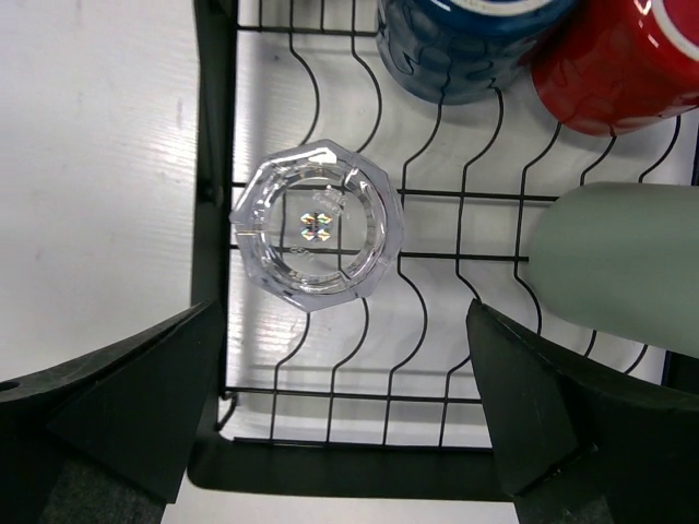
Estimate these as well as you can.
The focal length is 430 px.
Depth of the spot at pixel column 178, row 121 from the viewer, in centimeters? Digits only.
27
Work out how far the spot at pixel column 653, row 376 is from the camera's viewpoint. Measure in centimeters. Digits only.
27
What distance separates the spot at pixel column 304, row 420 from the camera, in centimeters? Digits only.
29
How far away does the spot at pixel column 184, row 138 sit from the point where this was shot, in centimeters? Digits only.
28
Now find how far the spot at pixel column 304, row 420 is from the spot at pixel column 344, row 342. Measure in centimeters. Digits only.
6
